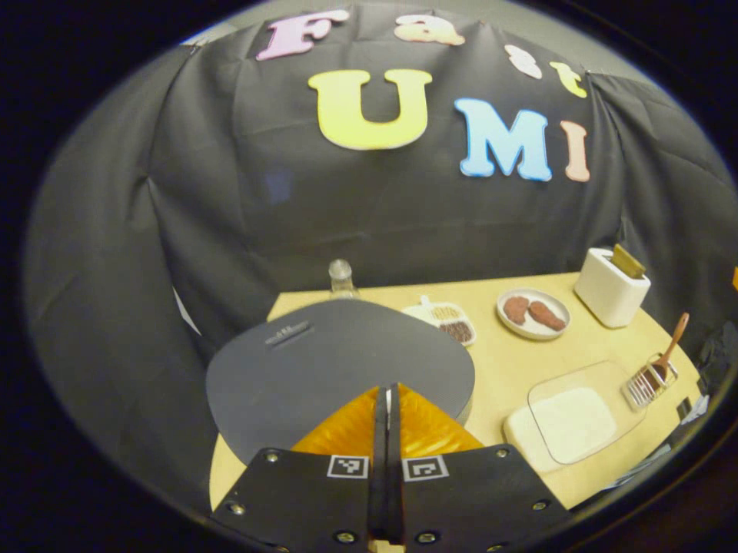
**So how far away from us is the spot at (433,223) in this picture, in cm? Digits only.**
70.7

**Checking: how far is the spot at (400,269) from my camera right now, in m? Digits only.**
0.781

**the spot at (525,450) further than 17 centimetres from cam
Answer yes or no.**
yes

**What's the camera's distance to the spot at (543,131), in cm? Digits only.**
53.1

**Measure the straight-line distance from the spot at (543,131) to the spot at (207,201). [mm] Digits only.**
1119

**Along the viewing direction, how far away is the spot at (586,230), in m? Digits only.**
0.711

